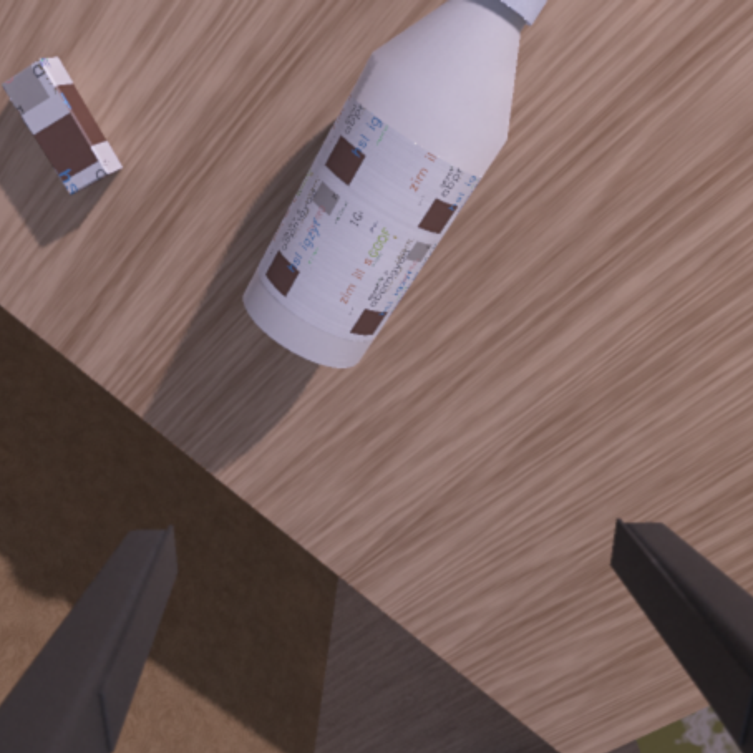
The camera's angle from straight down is 26 degrees.
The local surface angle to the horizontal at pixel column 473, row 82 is 32 degrees.
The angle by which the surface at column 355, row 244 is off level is 1 degree.
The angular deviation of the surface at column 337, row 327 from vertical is 69 degrees.
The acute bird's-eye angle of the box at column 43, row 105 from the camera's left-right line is 66 degrees.
